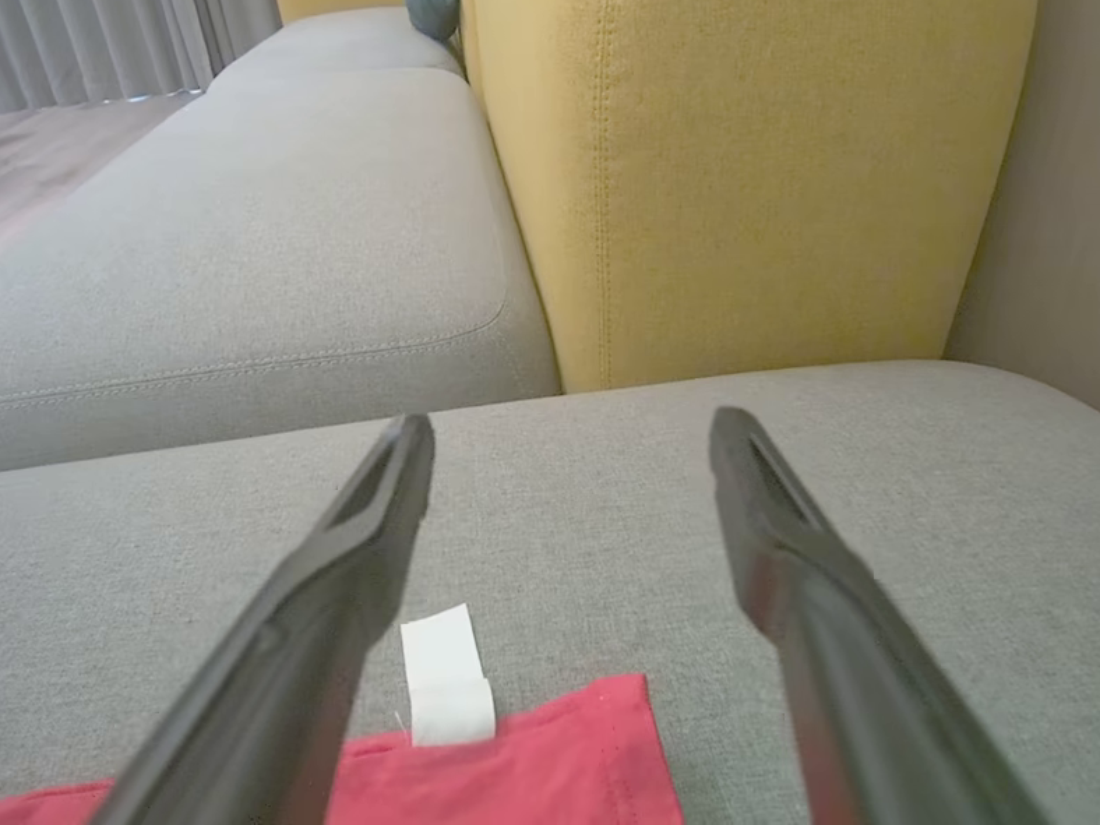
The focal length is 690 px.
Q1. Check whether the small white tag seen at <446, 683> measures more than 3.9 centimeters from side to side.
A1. nope

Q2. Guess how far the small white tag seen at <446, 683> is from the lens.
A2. 23.3 centimeters

